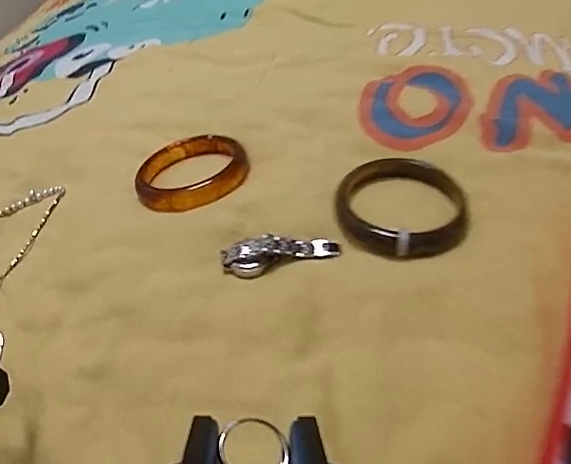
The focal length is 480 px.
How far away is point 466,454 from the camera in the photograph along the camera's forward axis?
0.158 m

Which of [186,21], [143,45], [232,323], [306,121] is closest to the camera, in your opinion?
[232,323]

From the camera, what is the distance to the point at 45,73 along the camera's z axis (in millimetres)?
574

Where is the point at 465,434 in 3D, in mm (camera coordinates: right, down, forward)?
(72, 76, 164)

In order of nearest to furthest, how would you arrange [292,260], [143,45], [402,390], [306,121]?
[402,390] < [292,260] < [306,121] < [143,45]

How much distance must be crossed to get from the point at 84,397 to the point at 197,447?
0.137m

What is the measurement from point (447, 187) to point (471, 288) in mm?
71

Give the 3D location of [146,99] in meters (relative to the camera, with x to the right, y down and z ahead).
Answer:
(-0.125, -0.125, 0.414)

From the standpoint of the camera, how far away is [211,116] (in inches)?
14.22

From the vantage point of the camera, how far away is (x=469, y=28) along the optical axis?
1.460 ft

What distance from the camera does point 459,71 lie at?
14.26 inches

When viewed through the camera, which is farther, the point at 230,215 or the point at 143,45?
the point at 143,45

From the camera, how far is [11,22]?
1452 millimetres

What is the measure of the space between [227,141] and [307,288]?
0.140 m

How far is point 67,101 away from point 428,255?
1.383 feet

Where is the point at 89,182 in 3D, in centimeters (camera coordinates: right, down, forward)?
(-14.5, -4.1, 33.5)

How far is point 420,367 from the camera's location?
18.8cm

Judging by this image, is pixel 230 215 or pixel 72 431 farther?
pixel 230 215

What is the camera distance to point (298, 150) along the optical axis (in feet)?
1.014

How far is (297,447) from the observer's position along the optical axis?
0.320 feet

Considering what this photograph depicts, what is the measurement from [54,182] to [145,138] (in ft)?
0.269

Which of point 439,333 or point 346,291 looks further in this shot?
point 346,291

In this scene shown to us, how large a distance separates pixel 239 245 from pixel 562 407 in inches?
6.95
